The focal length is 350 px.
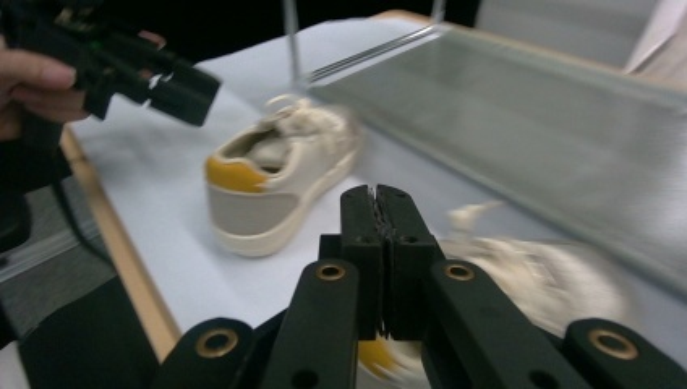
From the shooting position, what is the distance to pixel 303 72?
448 mm

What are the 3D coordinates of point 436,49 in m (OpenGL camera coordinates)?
(0.126, 0.194, -0.472)

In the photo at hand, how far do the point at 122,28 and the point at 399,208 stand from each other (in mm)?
298

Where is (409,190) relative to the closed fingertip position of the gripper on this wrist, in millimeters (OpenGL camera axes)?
(44, 9, -169)

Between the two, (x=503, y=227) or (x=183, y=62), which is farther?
(x=183, y=62)

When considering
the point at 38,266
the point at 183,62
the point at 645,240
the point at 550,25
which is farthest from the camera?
the point at 38,266

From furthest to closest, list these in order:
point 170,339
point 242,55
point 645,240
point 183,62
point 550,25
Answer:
1. point 550,25
2. point 242,55
3. point 183,62
4. point 645,240
5. point 170,339

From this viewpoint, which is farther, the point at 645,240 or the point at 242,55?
the point at 242,55

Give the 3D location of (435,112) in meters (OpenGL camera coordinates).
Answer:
(0.094, 0.083, -0.360)

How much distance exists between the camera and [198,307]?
0.712ft

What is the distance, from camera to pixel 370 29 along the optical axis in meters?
0.539

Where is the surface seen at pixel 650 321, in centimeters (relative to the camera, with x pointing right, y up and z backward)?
(17.2, -7.1, -19.5)

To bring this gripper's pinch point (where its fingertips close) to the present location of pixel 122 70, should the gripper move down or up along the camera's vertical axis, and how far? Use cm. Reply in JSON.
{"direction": "up", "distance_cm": 8.9}

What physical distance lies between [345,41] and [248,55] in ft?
0.463

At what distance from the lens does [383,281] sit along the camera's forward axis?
0.080 metres

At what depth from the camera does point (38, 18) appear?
0.216m

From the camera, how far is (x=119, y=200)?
0.959ft

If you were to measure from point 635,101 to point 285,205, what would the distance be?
370mm

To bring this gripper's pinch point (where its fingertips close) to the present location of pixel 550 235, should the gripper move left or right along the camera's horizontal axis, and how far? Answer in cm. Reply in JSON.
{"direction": "right", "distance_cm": 13.4}

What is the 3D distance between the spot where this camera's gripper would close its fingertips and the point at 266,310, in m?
0.131

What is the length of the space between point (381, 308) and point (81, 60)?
0.250m

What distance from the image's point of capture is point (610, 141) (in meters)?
0.310

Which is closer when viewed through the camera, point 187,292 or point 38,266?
point 187,292

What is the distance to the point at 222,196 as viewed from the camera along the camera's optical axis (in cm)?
21.9

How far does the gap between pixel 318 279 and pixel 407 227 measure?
0.026m

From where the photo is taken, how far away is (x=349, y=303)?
61 millimetres

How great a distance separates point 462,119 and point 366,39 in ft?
0.781
